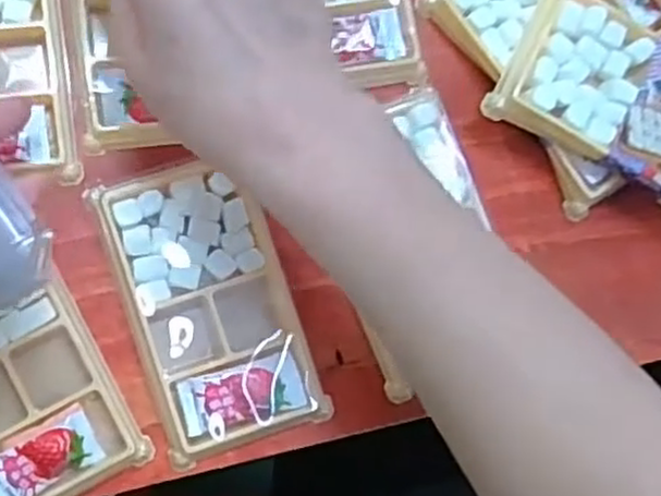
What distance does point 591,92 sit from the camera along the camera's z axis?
412mm

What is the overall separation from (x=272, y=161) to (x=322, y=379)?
136 mm

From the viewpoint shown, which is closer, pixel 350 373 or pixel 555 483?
pixel 555 483

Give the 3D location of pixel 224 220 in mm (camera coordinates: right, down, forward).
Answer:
(-52, -13, 367)

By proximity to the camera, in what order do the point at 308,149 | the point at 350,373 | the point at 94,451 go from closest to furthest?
1. the point at 308,149
2. the point at 94,451
3. the point at 350,373

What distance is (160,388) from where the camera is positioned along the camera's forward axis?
1.146 feet

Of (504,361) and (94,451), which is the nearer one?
(504,361)

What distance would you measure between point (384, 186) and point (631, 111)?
179 mm

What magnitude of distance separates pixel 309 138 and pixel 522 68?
16.1 cm

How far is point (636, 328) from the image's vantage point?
16.98 inches

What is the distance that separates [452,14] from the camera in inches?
16.34

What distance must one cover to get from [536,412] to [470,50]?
202 mm

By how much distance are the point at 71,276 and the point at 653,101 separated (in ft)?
0.964

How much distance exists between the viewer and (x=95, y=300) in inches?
13.98

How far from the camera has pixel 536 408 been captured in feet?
0.932

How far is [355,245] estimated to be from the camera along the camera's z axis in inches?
11.43

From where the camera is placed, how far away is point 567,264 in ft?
1.401

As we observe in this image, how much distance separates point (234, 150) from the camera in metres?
0.287

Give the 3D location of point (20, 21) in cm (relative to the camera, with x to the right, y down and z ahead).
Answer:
(-14.7, -10.8, 34.9)

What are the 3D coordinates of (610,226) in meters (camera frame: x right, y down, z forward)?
(0.138, -0.010, 0.434)

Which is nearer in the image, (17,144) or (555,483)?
(555,483)

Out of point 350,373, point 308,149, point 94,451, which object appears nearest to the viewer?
point 308,149

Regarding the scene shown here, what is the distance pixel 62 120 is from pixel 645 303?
30.8 centimetres
